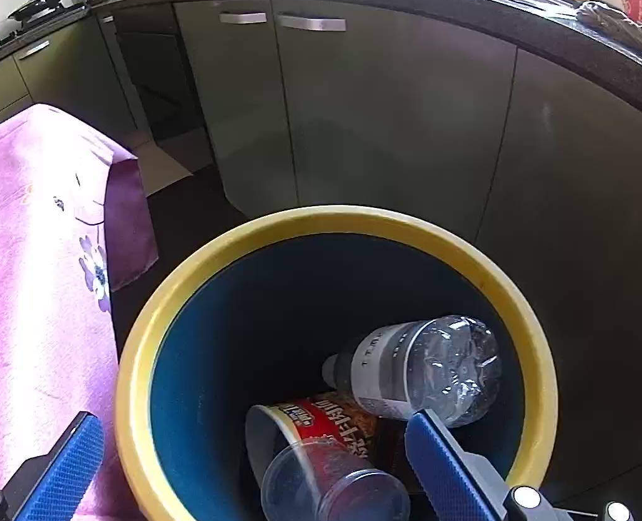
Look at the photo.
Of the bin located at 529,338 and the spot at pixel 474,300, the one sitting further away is the spot at pixel 474,300.
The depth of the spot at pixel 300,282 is 272 mm.
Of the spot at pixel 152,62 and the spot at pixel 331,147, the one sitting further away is the spot at pixel 152,62.
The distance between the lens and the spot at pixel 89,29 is 1230 mm.
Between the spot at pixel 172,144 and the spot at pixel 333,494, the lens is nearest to the spot at pixel 333,494.
